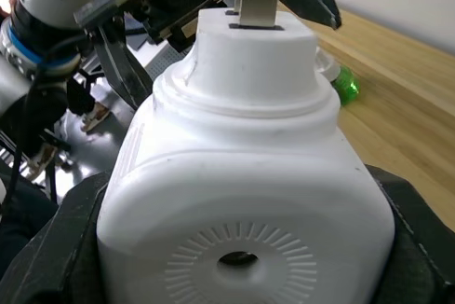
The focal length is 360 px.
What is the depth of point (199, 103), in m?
0.07
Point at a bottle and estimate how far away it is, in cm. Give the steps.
Pixel: (246, 226)
Edges: (109, 185), (377, 185)
Apparent size = 377 - 109 = 268 px
True size ≈ 4.9 cm
Distance = focal length * true size / apparent size = 360 * 4.9 / 268 = 6.6 cm
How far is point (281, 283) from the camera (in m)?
0.07
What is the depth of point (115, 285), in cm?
7.1
